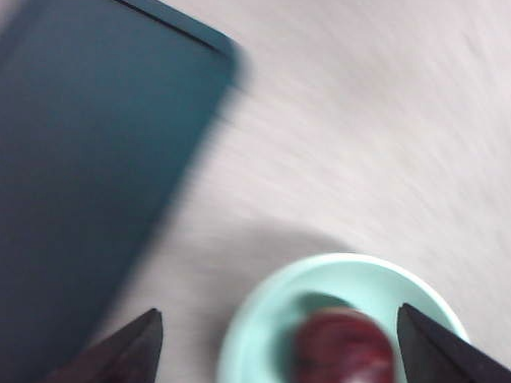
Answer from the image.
(1) How far sideways must you move the gripper to be aligned with the plum located at (343,368)? Answer in cm.
Solution: right 2.8
(2) How far sideways must you move the gripper to be aligned with the tray located at (71,168)? Answer in cm.
Solution: left 13.2
(3) Please tell me how far I should go up or down in the gripper's own frame to center on the plum located at (343,368). Answer in cm.
Solution: down 7.6
(4) Project the fingertip-to-plum located at (343,368) vector onto the approach axis: how long is it? Answer in cm. Digits only.
Solution: 7.3
